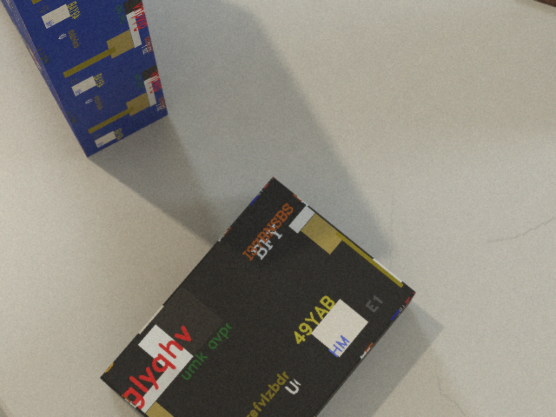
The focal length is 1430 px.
depth at the box near x=262, y=320 - 18.8 inches.
depth at the spot at x=282, y=360 - 18.7 inches.
depth at the spot at x=366, y=7 - 20.9 inches.
depth at the spot at x=162, y=224 - 20.2 inches.
depth at the spot at x=155, y=378 - 18.6 inches.
depth at the spot at x=239, y=379 - 18.7 inches.
the spot at x=315, y=334 distance to camera - 18.8 inches.
